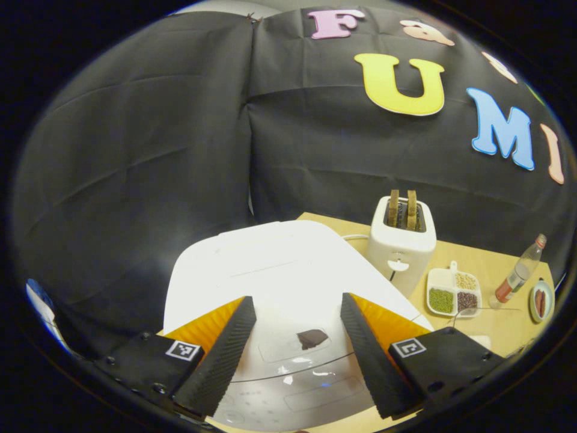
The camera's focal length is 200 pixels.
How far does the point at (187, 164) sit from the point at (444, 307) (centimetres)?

approx. 101.5 centimetres

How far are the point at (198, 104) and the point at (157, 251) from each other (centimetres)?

approx. 73.9 centimetres

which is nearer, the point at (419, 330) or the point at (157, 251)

the point at (419, 330)

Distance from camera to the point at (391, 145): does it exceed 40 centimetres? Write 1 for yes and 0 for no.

1

